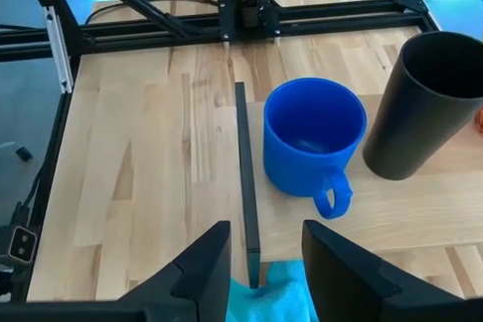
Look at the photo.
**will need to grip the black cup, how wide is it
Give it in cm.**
7.1

